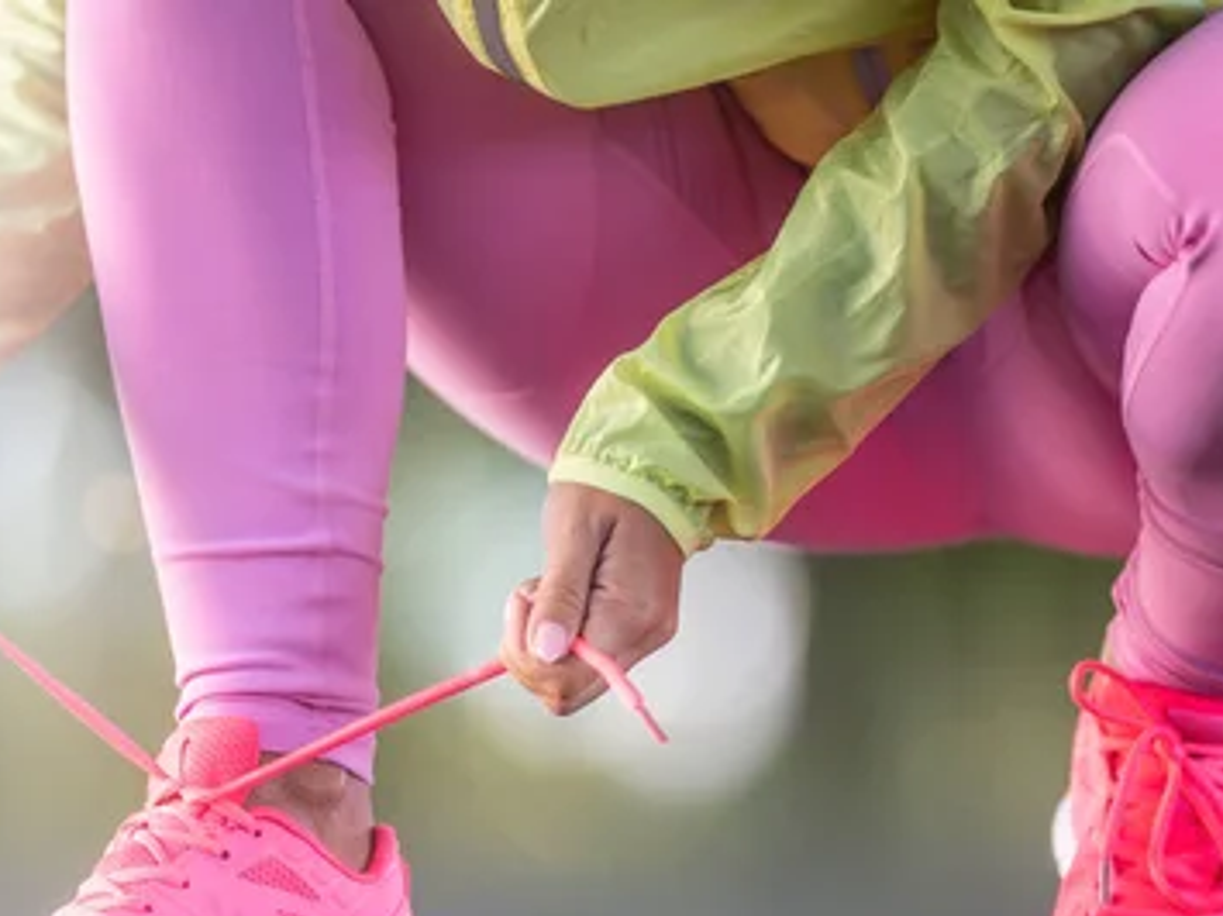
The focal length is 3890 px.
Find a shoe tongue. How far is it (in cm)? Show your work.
Position in the image: (194, 769)
Endpoints: (105, 869), (242, 721)
Span in pixels = √((242 − 105)² + (869 − 721)²) = 202 px
True span ≈ 9.7 cm
Depth = focal length × true span ÷ span in pixels = 3890 × 9.7 ÷ 202 = 186.8 cm
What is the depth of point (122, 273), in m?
1.93
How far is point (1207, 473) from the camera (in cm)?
184.0
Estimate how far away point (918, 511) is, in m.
2.14
